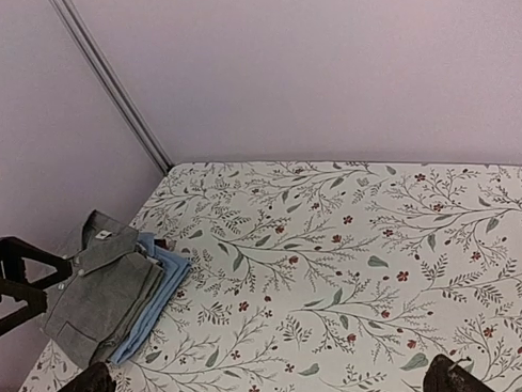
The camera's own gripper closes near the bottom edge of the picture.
### How far sideways must you move the gripper to be aligned with the fabric located at [337, 271] in millimetres? No need to be exact.
From here, 106 millimeters right.

### How far does the hand have to reach forward to get level with the fabric located at [337, 271] in millimetres? No need to be exact.
354 millimeters or so.

